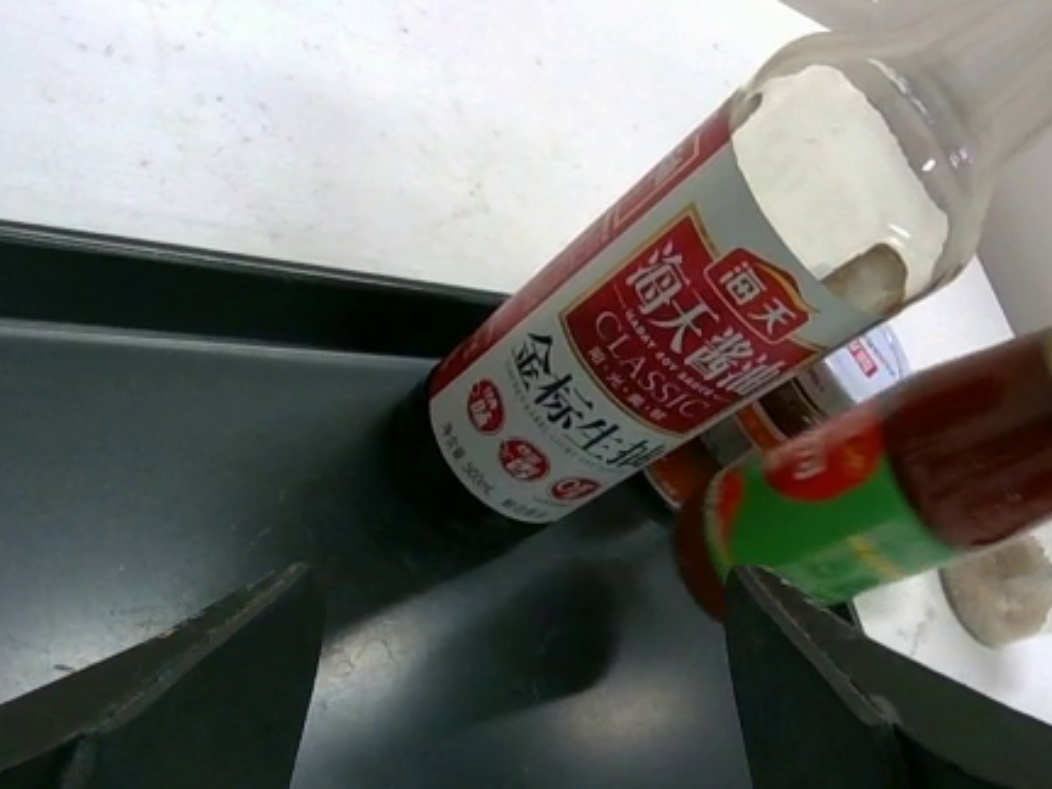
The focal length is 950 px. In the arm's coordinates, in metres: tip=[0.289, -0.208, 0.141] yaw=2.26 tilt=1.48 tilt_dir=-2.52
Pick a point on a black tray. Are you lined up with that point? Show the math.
Black tray: at (71, 437)
Spot straight below the gripper: (216, 771)
Gap right in the picture ~ -0.055 m
Gap up in the picture ~ 0.076 m
Picture right, in the arm's axes = (cos(yaw), sin(yaw)) = (cos(2.26), sin(2.26)) = (-0.636, 0.772)
Picture up, in the arm's axes = (-sin(yaw), cos(yaw)) = (-0.772, -0.636)
Move = gap right * picture right + gap up * picture up = -0.055 * (-0.636, 0.772) + 0.076 * (-0.772, -0.636) = (-0.024, -0.091) m
New position = tip + move = (0.289, -0.208) + (-0.024, -0.091) = (0.265, -0.299) m
Distance to move = sqrt((-0.024)**2 + (-0.091)**2) = 0.094 m
Lined up (within 0.02 m)? 0.094 >= 0.02, so no
